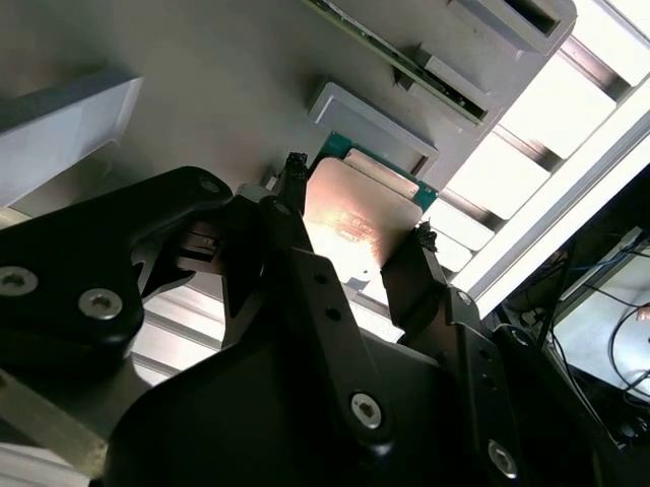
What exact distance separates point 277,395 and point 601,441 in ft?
0.223

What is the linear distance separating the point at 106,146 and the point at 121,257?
137 millimetres

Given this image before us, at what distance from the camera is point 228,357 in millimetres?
71

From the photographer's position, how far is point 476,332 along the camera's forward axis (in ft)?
0.324

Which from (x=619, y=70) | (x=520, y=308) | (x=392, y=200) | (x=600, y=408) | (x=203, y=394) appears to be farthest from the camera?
(x=600, y=408)

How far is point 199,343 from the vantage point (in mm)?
261

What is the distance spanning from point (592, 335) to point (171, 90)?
143.6 cm

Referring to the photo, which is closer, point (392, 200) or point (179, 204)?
point (179, 204)

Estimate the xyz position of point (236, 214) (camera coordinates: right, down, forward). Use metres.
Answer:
(-0.023, -0.007, 0.107)

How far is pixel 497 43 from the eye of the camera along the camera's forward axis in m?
0.161

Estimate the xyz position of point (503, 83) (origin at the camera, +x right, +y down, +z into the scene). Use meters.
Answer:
(0.076, -0.067, 0.169)

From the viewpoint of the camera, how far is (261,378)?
6.9 cm

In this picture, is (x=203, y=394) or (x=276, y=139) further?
(x=276, y=139)

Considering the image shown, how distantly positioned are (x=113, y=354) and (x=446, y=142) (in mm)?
162

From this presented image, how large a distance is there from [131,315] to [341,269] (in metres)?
0.097

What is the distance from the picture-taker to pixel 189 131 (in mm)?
182

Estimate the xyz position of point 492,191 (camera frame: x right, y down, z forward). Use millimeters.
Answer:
(86, -26, 204)

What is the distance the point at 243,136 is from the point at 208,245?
0.304 feet

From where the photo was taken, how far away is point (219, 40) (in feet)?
0.532

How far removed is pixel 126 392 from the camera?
2.46 inches

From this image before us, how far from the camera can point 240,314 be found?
0.098 meters

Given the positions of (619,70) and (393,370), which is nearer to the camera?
(393,370)

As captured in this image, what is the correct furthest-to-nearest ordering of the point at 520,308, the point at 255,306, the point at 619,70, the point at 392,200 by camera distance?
1. the point at 520,308
2. the point at 619,70
3. the point at 392,200
4. the point at 255,306
